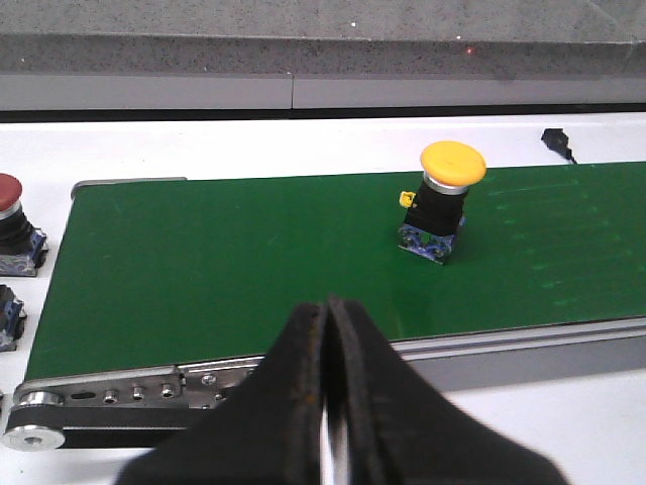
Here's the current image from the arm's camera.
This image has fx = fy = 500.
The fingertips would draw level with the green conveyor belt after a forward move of 18.6cm.
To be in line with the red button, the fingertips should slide 21.2cm left.
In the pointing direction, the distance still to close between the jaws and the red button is 23.9cm.
